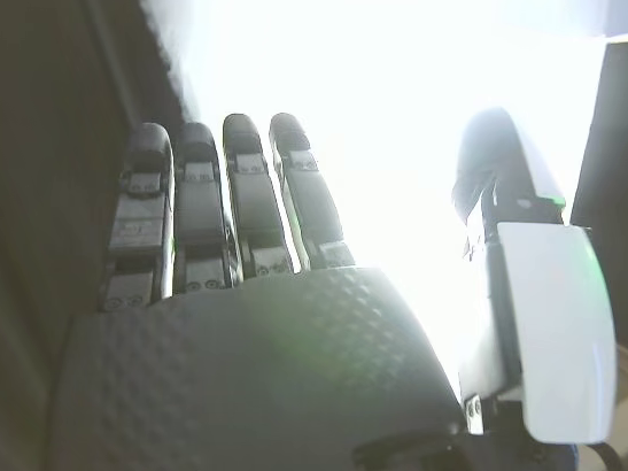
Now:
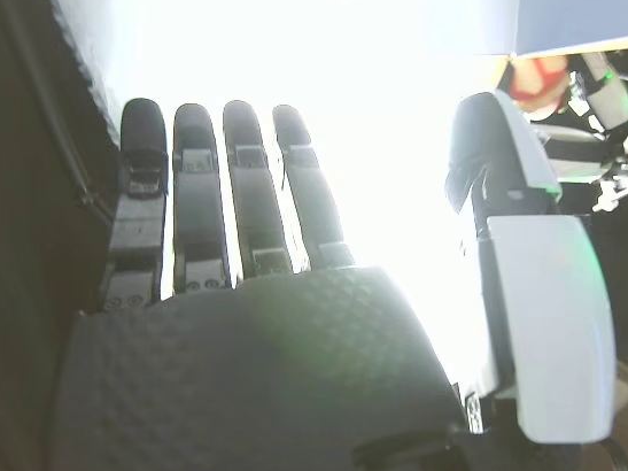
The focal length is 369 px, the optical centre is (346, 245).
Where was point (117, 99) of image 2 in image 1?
[193, 83]
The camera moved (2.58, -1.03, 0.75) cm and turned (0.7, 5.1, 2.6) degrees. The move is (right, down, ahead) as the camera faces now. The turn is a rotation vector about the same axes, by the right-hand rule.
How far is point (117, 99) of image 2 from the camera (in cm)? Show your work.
In image 1: (193, 83)
Lens distortion: too large to triangulate
Depth ~ 33.7 cm
